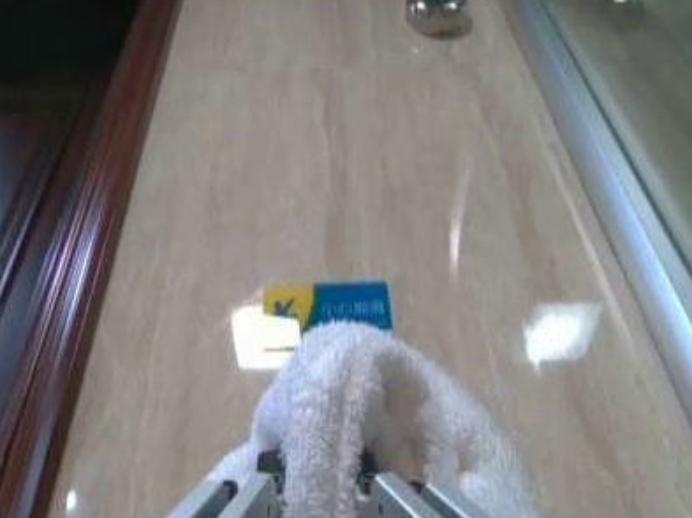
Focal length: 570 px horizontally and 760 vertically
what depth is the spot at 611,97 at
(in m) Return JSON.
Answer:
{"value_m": 0.674}
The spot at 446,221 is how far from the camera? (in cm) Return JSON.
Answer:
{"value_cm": 62.4}
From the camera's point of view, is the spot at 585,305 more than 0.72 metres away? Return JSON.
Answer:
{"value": false}
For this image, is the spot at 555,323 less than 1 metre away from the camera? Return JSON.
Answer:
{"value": true}
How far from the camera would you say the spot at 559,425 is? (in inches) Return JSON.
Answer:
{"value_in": 19.3}
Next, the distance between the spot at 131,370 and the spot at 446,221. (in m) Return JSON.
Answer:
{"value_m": 0.340}
